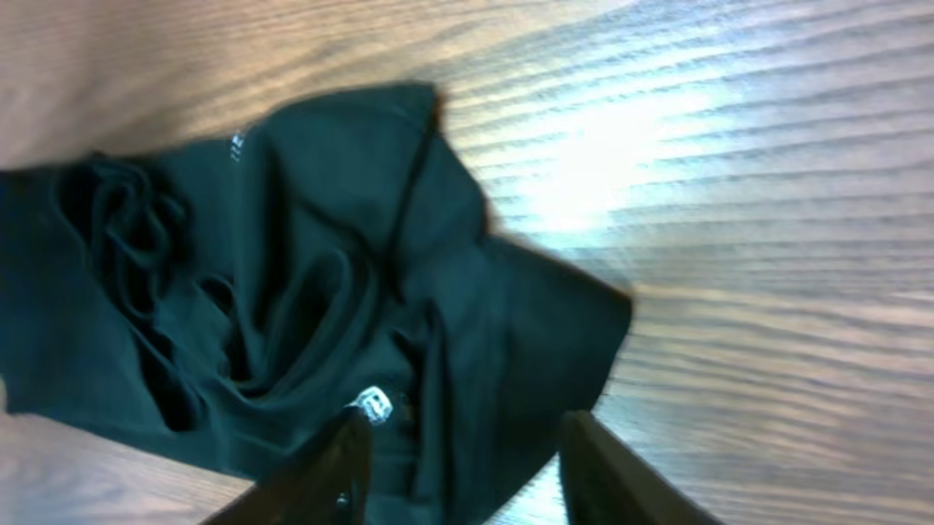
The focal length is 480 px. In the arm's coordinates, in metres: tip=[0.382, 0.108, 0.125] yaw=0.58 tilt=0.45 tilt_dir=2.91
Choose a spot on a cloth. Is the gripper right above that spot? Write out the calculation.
Cloth: at (254, 274)
Where the gripper would land: (545, 318)
Error right in the picture ≈ -0.123 m
Error up in the picture ≈ 0.015 m
Picture right, in the arm's axes = (cos(yaw), sin(yaw)) = (cos(0.58), sin(0.58)) = (0.836, 0.548)
Picture up, in the arm's axes = (-sin(yaw), cos(yaw)) = (-0.548, 0.836)
Move = error right · picture right + error up · picture up = -0.123 · (0.836, 0.548) + 0.015 · (-0.548, 0.836) = (-0.111, -0.055) m
Target = tip + move = (0.382, 0.108) + (-0.111, -0.055) = (0.271, 0.053) m
Distance to move = √((-0.111)² + (-0.055)²) = 0.124 m
Lined up (within 0.02 m)? 0.124 ≥ 0.02, so no
